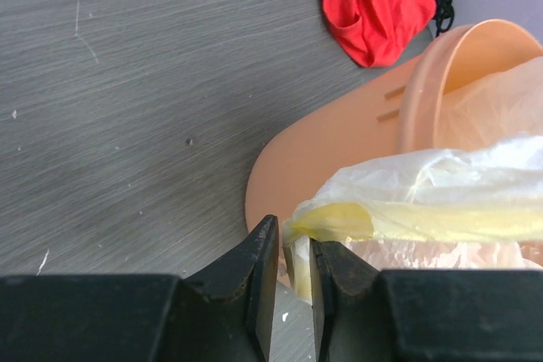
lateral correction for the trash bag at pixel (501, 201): Right 3.3in.
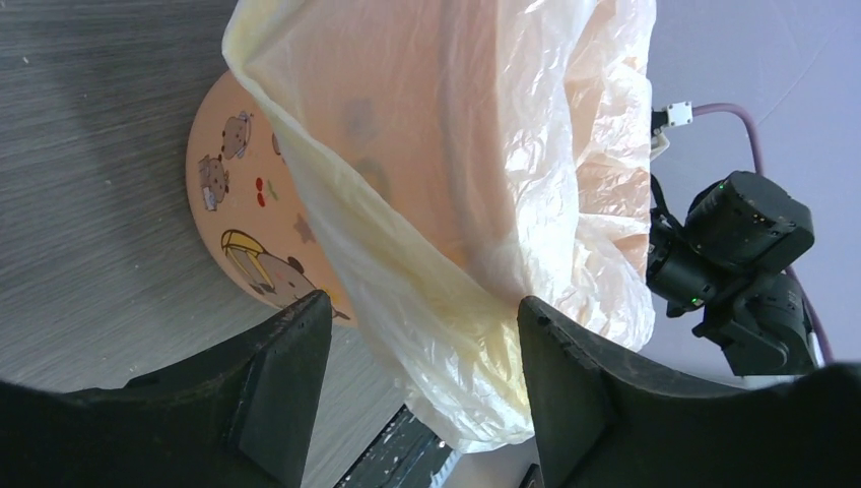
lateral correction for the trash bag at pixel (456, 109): Right 0.4in.
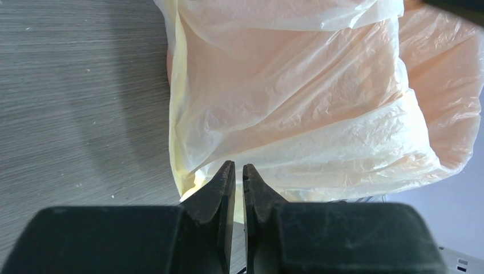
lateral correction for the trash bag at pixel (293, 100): Right 1.6in.
